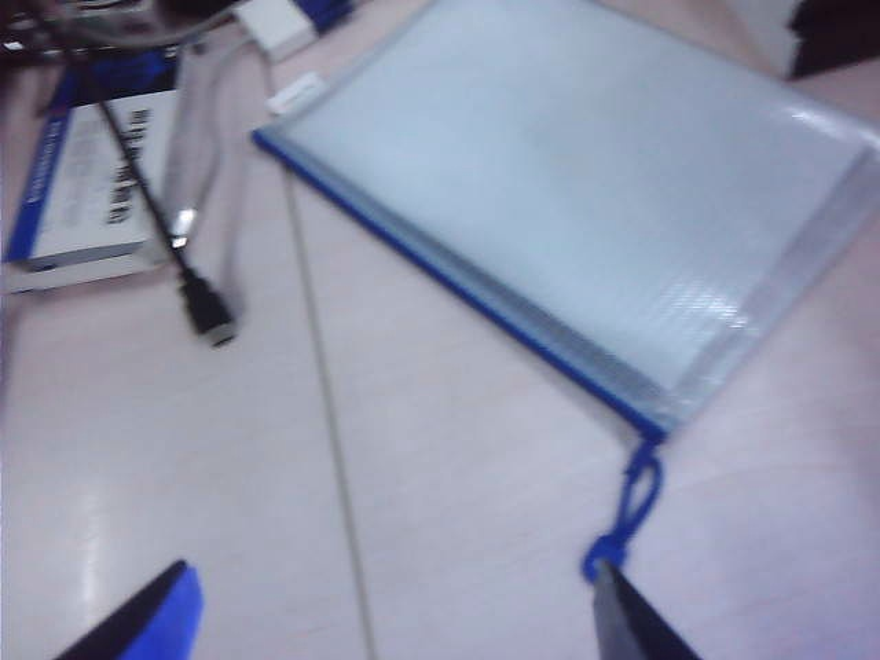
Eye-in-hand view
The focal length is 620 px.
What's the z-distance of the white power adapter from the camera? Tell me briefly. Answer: The camera is separated from the white power adapter by 0.459 meters.
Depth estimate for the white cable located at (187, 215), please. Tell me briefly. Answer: From the viewpoint of this photo, the white cable located at (187, 215) is 0.394 meters away.
